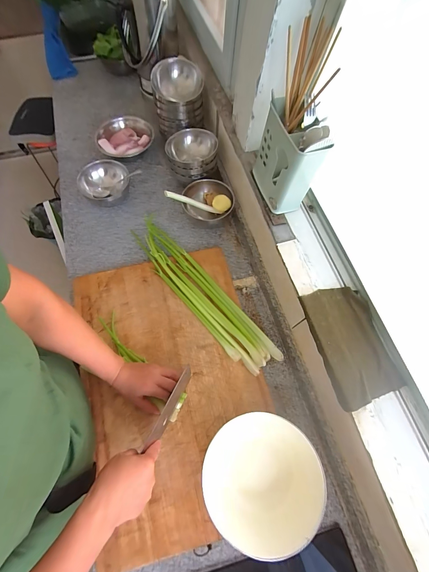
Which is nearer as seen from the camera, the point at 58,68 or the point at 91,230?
the point at 91,230

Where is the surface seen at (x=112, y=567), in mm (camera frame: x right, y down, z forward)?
(-180, 498, 431)

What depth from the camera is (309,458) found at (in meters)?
0.446

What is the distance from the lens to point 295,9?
45.8 centimetres

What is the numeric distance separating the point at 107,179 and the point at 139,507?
2.570ft

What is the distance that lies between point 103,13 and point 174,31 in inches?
24.18

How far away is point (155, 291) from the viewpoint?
64.7cm

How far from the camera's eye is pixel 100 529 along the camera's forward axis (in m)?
0.296

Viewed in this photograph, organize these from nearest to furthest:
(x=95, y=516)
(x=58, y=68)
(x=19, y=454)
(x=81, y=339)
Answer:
(x=19, y=454)
(x=95, y=516)
(x=81, y=339)
(x=58, y=68)

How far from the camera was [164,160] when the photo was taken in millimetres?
883

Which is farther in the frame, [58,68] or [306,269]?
[58,68]

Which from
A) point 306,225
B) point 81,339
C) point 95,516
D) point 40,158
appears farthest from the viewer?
point 40,158

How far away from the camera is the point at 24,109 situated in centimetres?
138.2

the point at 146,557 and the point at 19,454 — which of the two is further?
the point at 146,557

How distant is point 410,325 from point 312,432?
1.238 ft

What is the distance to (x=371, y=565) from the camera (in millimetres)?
461

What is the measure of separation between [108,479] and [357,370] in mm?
429

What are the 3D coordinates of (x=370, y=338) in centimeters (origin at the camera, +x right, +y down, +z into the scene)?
(28.3, 9.6, 48.4)

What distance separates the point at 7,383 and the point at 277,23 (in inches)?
25.88

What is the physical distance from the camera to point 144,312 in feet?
2.049

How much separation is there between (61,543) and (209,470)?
230 millimetres

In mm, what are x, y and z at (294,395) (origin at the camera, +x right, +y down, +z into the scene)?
(181, 250, 590)

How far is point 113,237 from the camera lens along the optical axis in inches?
29.04
